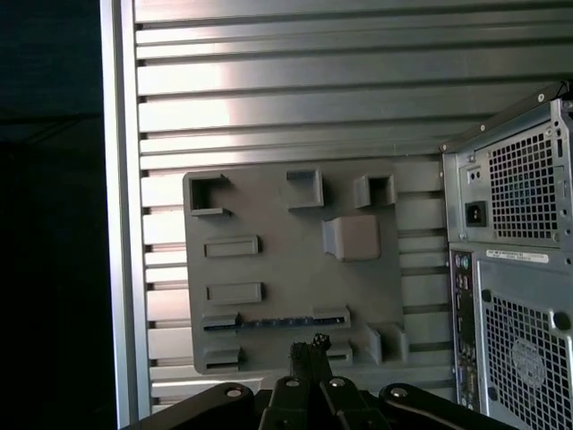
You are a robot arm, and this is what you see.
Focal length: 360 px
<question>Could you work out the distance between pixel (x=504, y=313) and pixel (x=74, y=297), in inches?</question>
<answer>49.8in</answer>
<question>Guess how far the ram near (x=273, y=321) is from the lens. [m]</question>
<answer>0.357m</answer>
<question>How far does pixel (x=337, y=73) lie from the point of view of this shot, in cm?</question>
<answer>37.7cm</answer>
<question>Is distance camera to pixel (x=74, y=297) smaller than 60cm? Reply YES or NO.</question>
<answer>NO</answer>
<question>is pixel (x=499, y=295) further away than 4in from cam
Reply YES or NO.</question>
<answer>YES</answer>
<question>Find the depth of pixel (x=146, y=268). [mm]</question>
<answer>374mm</answer>
